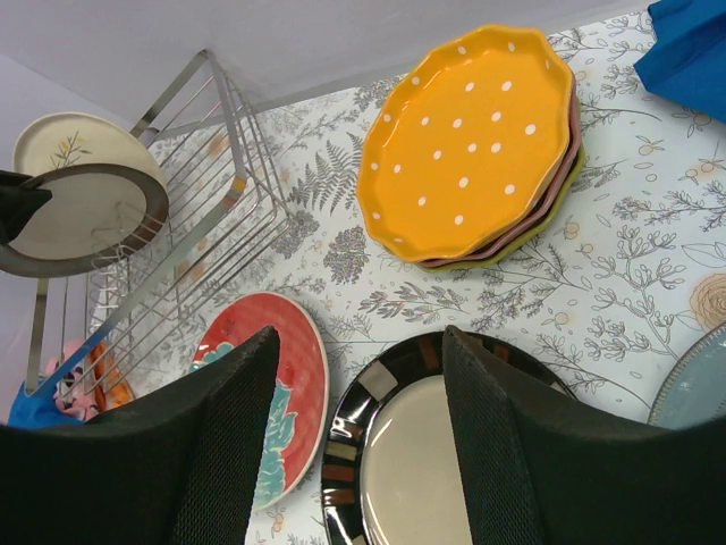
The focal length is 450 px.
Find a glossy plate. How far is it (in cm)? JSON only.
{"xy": [467, 141], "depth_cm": 35.3}
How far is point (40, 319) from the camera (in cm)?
61.8
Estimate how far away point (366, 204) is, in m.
0.403
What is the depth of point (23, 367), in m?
0.729
